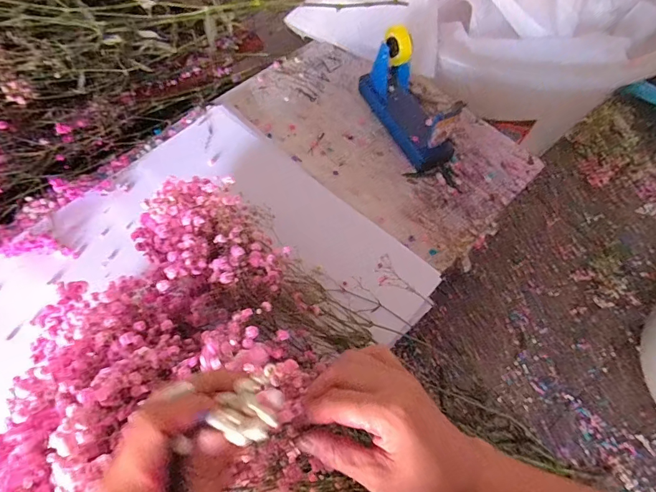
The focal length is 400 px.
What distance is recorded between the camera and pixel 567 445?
3.391ft

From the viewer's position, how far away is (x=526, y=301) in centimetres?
121.7

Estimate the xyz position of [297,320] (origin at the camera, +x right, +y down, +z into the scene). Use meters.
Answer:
(-0.032, 0.077, 0.414)

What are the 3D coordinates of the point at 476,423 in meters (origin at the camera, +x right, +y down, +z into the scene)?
(0.397, 0.474, 1.063)

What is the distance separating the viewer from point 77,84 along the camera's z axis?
595 millimetres

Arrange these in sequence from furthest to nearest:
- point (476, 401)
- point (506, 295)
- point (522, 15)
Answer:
point (506, 295)
point (476, 401)
point (522, 15)

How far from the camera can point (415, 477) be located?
26.0 cm

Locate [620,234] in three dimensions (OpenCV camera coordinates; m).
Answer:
(1.010, -0.040, 1.378)

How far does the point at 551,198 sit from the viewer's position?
1422 mm

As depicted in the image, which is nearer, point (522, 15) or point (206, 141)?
point (206, 141)

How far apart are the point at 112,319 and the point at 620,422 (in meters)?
1.28

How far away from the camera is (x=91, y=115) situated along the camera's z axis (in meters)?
0.60

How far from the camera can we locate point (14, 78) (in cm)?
53.1

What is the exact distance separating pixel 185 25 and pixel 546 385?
122.0cm

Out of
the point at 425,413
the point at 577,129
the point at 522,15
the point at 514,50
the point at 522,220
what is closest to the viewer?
the point at 425,413

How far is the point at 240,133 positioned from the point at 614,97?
145.2 cm

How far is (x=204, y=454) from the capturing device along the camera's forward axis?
0.21m

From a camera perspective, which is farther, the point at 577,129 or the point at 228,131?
the point at 577,129

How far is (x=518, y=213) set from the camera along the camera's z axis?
1369 mm

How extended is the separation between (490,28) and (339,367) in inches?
32.33

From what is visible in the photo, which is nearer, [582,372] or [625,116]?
[582,372]

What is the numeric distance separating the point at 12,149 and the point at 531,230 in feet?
4.54

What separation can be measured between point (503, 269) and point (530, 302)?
125mm
